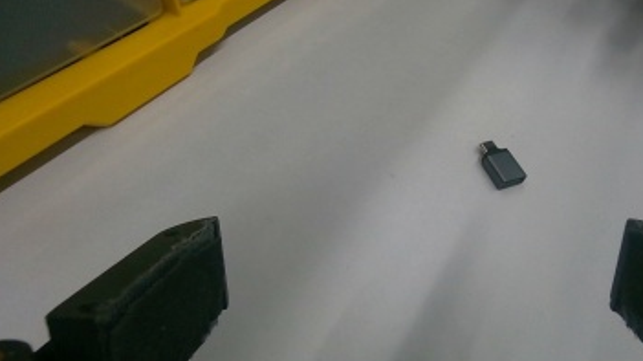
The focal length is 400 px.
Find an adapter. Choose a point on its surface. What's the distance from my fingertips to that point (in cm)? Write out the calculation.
Where the fingertips would meet: at (419, 228), depth: about 11.2 cm
Adapter: at (501, 165), depth: about 19.0 cm
Ahead = object depth - fingertip depth = 19.0 - 11.2 = 7.8 cm
Right of the fingertips: about 4.7 cm
Down from the fingertips: about -2.5 cm
Straight-line distance = sqrt(ahead^2 + right^2 + down^2) = sqrt(7.8^2 + 4.7^2 + (-2.5)^2) = 9.4 cm
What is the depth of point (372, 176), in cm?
18.6
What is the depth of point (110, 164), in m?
0.171
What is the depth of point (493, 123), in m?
0.217
